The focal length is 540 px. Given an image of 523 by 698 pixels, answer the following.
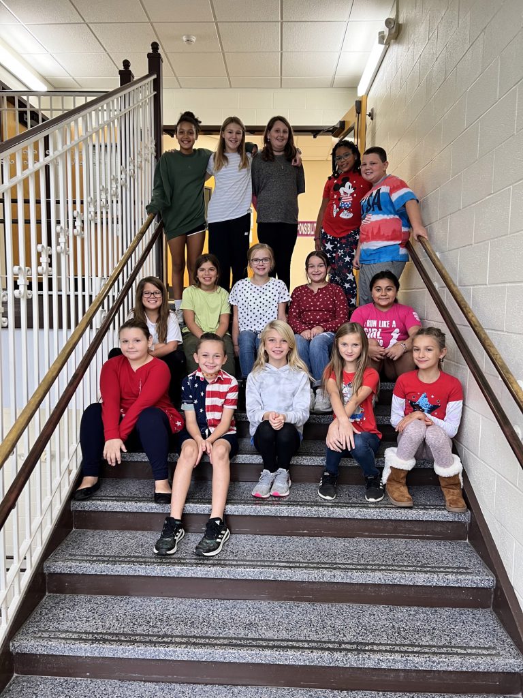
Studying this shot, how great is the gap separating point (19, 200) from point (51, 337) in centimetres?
110

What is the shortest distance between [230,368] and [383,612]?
138 centimetres

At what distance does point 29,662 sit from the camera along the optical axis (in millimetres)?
1737

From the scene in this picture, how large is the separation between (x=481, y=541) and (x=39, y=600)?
1610mm

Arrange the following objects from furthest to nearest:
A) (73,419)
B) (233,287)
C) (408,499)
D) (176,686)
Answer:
(73,419) > (233,287) > (408,499) > (176,686)

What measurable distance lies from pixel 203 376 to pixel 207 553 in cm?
75

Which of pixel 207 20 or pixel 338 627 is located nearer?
pixel 338 627

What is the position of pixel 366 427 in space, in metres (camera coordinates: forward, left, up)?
(2.38, -0.46, -0.34)

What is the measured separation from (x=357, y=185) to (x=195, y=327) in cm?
155

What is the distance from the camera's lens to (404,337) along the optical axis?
112 inches

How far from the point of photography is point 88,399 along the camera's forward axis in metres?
2.52

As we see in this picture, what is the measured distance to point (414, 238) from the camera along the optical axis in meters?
2.79

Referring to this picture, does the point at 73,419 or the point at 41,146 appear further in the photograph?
the point at 73,419

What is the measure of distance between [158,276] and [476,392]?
226 cm

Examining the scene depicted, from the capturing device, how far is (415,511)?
84.6 inches

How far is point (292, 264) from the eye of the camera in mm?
7703

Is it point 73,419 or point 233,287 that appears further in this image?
point 73,419

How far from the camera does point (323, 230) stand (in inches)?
150

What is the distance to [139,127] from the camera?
3277 millimetres

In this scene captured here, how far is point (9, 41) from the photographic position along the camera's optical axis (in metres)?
4.73

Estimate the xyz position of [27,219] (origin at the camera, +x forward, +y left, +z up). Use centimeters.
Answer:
(401, 172, 95)

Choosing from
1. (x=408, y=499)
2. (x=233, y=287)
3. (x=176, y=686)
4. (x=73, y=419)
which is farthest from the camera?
(x=73, y=419)

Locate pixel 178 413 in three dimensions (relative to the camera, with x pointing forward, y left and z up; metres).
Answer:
(2.51, 0.38, -0.30)
